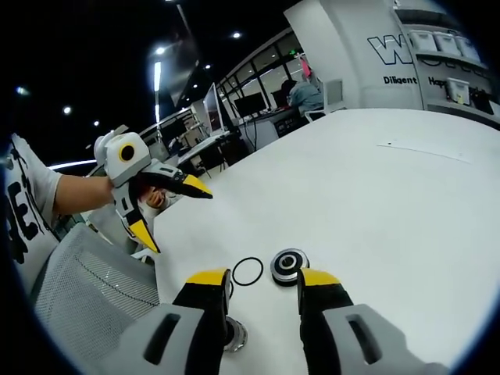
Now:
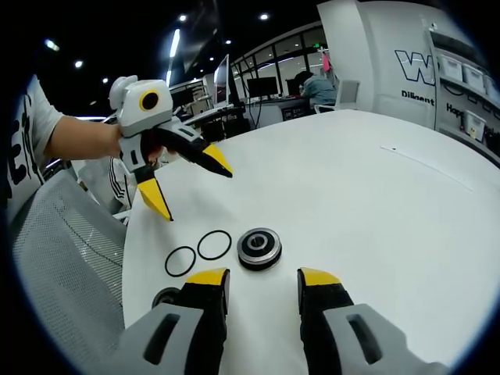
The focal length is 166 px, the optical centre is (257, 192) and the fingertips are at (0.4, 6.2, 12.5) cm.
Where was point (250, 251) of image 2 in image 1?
[282, 271]
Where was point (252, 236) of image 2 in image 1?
[282, 257]
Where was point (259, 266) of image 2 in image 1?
[292, 282]
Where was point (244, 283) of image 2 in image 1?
[282, 298]
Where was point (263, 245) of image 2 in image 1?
[293, 264]
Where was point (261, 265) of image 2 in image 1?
[293, 281]
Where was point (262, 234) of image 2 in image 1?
[291, 254]
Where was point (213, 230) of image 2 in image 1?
[244, 258]
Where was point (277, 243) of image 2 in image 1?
[305, 260]
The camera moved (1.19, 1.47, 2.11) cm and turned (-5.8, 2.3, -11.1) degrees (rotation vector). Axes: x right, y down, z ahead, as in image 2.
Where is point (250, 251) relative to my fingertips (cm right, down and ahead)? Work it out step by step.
In image 1: (282, 271)
Lens distortion: too large to triangulate
Estimated depth ≈ 14.2 cm
Right of the camera ≈ -0.6 cm
Down from the camera ≈ 5.3 cm
From the fingertips = (right, down, depth) - fingertips = (-0.6, 5.3, 14.2) - (0.4, 6.2, 12.5) = (-1.0, -0.9, 1.7) cm
Would the fingertips close on that exact spot? no
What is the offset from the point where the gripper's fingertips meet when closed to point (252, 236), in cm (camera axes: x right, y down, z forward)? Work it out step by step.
In image 1: (282, 257)
Lens distortion: too large to triangulate
Estimated depth ≈ 15.5 cm
Right of the camera = (x - centre x) × depth / focal length = (252 - 257) × 15.5 / 166 = -0.5 cm
Down from the camera = (y - centre y) × depth / focal length = (236 - 192) × 15.5 / 166 = 4.1 cm
From the fingertips = (right, down, depth) - fingertips = (-0.5, 4.1, 15.5) - (0.4, 6.2, 12.5) = (-0.9, -2.1, 3.0) cm
Would the fingertips close on that exact spot? no
